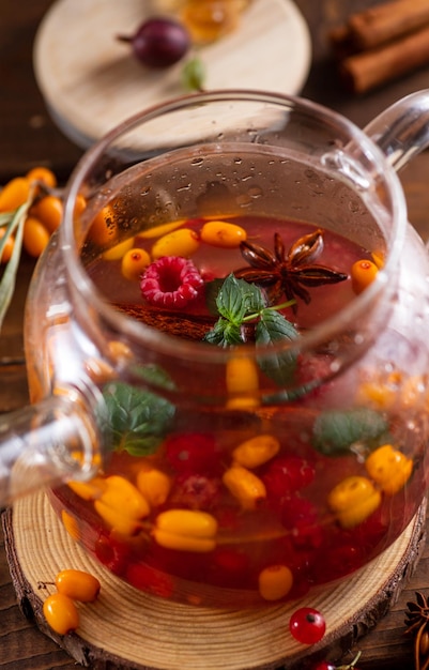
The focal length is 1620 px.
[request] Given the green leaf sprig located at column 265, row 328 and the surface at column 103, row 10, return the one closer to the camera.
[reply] green leaf sprig located at column 265, row 328
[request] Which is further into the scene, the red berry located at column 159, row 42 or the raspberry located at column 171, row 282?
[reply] red berry
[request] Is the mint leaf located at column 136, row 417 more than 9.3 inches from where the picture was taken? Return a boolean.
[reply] true
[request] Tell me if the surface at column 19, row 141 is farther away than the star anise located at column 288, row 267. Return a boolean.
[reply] true
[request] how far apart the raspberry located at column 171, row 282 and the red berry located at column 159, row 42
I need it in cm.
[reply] 19.1
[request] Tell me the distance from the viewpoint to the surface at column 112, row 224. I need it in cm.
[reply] 42.6
